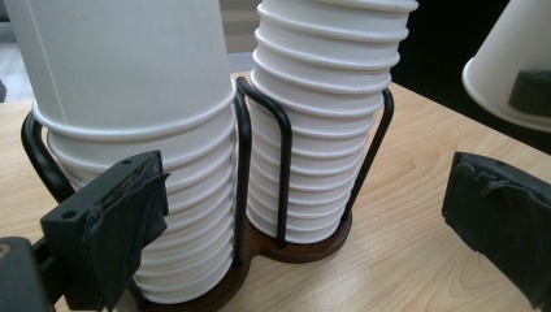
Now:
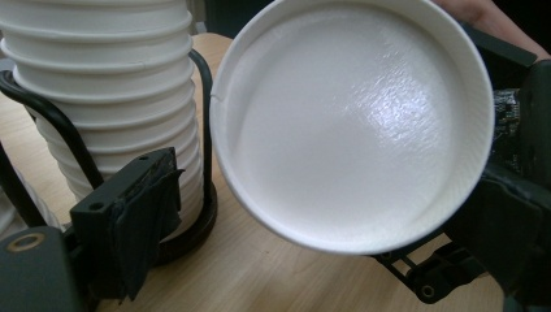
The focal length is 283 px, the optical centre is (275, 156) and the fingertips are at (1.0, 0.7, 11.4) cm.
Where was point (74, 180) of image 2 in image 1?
[263, 173]
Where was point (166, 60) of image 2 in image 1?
[374, 89]
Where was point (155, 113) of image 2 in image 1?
[349, 131]
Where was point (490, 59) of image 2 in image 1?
out of view
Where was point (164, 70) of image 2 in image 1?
[368, 98]
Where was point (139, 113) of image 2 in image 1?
[339, 128]
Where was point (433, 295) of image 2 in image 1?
out of view
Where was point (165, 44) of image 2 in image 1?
[378, 77]
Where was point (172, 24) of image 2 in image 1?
[388, 61]
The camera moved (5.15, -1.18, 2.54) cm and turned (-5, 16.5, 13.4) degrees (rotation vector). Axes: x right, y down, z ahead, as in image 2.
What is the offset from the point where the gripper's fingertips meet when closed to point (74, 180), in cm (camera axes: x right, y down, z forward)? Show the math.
Match in image 1: (263, 173)
Lens distortion: small
Corrected for the turn = (263, 173) rotated by (5, -16.5, -13.4) degrees = (180, 161)
Disparity in x = 180 - 74 = 106 px
Pixels from centre = 180 - 275 = -95 px
Depth = (focal length * move right - pixels from centre * move ahead) / disparity = (283 * 5.15 - (-95) * 2.54) / 106 = (1457.45 - (-241.3)) / 106 = 1698.75 / 106 = 16.0 cm
Right of the camera = (x - centre x) * depth / focal length = (74 - 275) * 16.0 / 283 = -11.4 cm
Down from the camera = (y - centre y) * depth / focal length = (180 - 156) * 16.0 / 283 = 1.4 cm
From the fingertips = (right, down, depth) - fingertips = (-11.4, 1.4, 16.0) - (1.0, 0.7, 11.4) = (-12.4, 0.7, 4.6) cm
Between the fingers? no
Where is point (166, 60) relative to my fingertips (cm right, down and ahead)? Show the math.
Match in image 1: (374, 89)
Lens distortion: small
Corrected for the turn = (374, 89) rotated by (5, -16.5, -13.4) degrees = (271, 55)
Disparity in x = 271 - 166 = 105 px
Pixels from centre = 271 - 275 = -4 px
Depth = (focal length * move right - pixels from centre * move ahead) / disparity = (283 * 5.15 - (-4) * 2.54) / 105 = (1457.45 - (-10.16)) / 105 = 1467.61 / 105 = 14.0 cm
Right of the camera = (x - centre x) * depth / focal length = (166 - 275) * 14.0 / 283 = -5.4 cm
Down from the camera = (y - centre y) * depth / focal length = (60 - 156) * 14.0 / 283 = -4.7 cm
From the fingertips = (right, down, depth) - fingertips = (-5.4, -4.7, 14.0) - (1.0, 0.7, 11.4) = (-6.4, -5.4, 2.6) cm
Between the fingers? no
